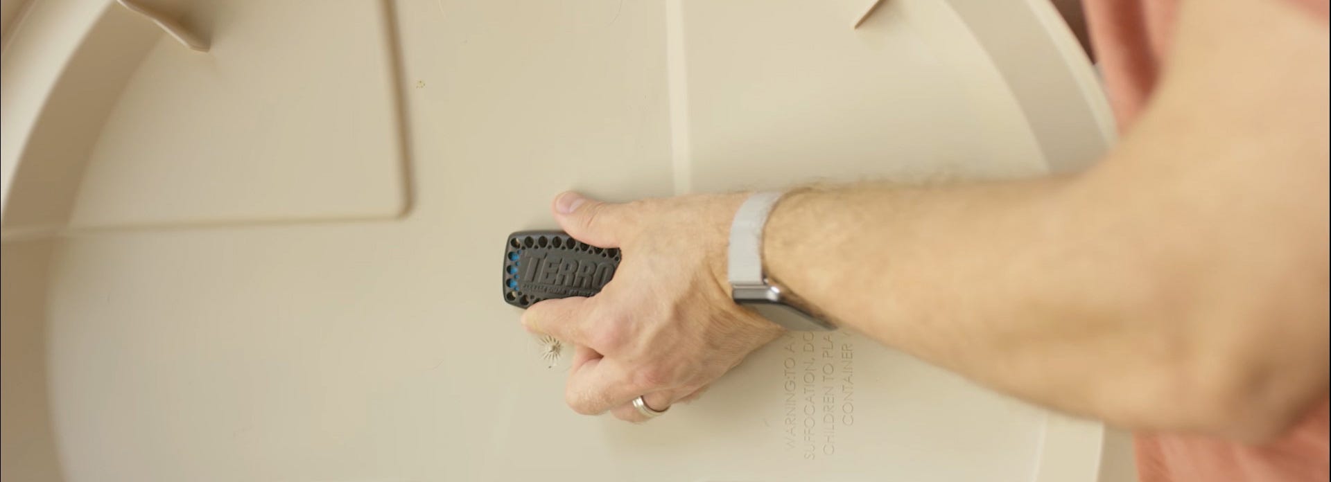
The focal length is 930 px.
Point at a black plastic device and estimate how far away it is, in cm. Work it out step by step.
Position in the image: (552, 266)
Edges: (503, 269), (618, 264)
Size in pixels = √((618 − 503)² + (269 − 264)²) = 115 px
Actual size ≈ 6.7 cm
Distance = focal length × actual size / size in pixels = 930 × 6.7 / 115 = 54.2 cm
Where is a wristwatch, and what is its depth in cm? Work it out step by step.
Position in the image: (753, 273)
Edges: (740, 206), (789, 329)
Size in pixels = √((789 − 740)² + (329 − 206)²) = 132 px
Actual size ≈ 6.4 cm
Distance = focal length × actual size / size in pixels = 930 × 6.4 / 132 = 45.1 cm
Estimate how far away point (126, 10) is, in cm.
50.6
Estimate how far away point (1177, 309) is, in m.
0.31
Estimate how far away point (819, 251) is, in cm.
41.4
